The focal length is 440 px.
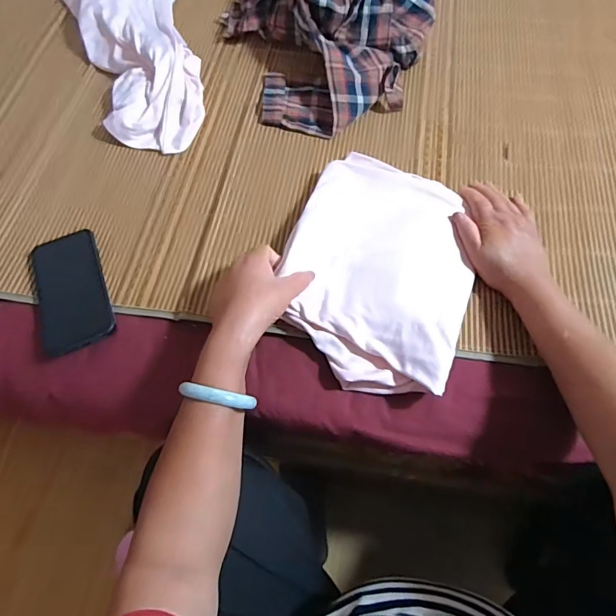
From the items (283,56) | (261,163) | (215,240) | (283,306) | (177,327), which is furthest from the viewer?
(283,56)

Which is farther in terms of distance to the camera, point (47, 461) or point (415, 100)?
point (47, 461)

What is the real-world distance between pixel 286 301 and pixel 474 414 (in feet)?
0.766

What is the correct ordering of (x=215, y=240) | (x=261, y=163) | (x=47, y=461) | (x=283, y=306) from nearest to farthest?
(x=283, y=306) → (x=215, y=240) → (x=261, y=163) → (x=47, y=461)

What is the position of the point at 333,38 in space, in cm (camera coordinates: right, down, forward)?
(4.0, -42.2, 67.6)

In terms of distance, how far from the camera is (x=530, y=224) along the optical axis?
525mm

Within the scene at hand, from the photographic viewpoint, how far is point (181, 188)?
1.999ft

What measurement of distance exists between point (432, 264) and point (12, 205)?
0.570 m

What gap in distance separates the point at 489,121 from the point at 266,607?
2.235 ft

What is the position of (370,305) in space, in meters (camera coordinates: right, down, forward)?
(0.071, -0.004, 0.492)

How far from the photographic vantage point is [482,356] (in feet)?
1.563

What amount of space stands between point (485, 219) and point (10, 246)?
0.610m

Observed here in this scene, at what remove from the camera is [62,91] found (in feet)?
2.289

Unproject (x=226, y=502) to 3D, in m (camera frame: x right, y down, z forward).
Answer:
(-0.075, 0.182, 0.411)

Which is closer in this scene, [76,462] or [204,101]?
[204,101]

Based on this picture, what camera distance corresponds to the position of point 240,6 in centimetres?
74.3

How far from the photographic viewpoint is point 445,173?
60.2 cm

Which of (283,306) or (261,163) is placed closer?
(283,306)

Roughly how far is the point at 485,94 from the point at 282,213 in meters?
0.381

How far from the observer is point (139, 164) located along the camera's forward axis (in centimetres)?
63.5

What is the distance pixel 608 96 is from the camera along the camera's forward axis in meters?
0.655

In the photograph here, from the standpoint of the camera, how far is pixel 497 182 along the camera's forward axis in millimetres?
592

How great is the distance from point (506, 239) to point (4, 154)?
70.3 centimetres
